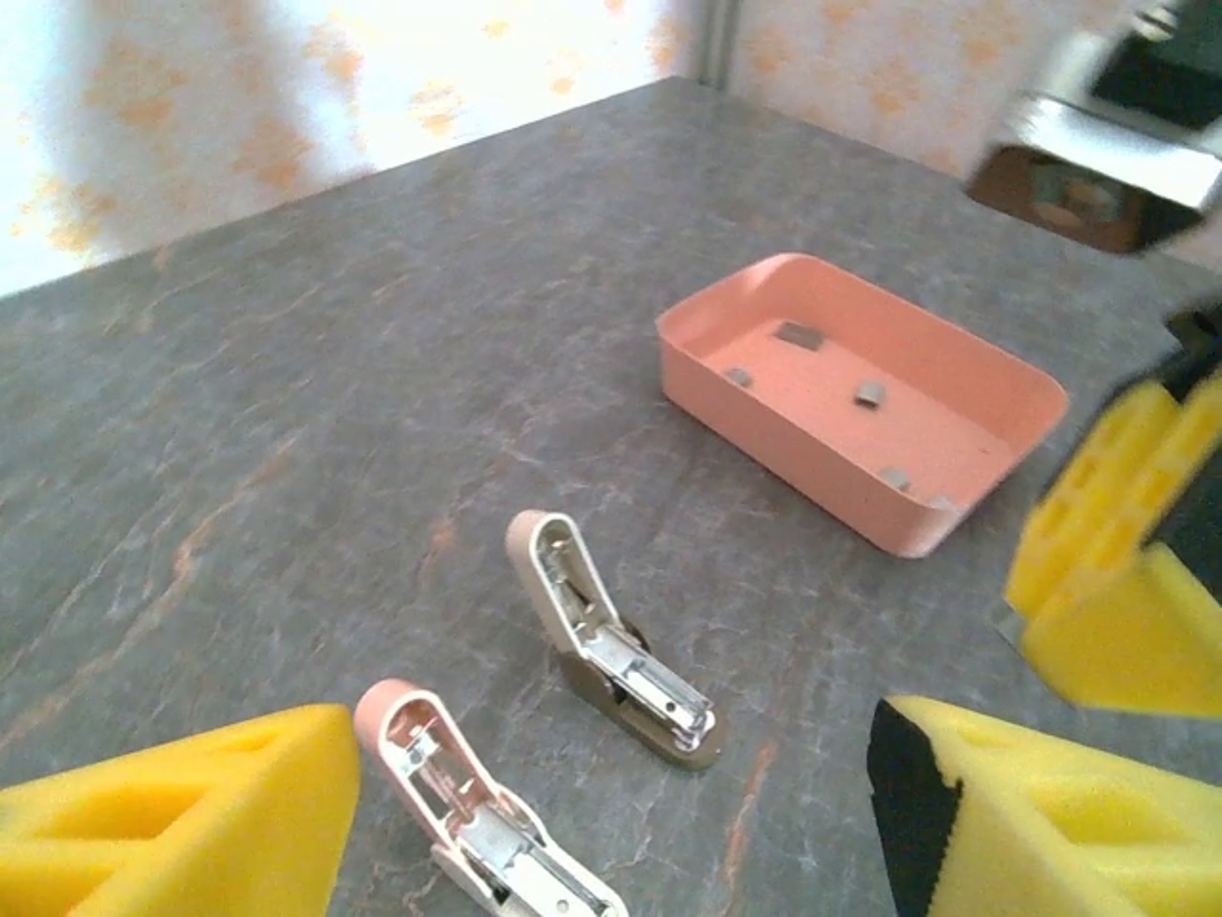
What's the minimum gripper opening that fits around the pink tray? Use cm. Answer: 18.4
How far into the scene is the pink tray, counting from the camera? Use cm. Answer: 44.1
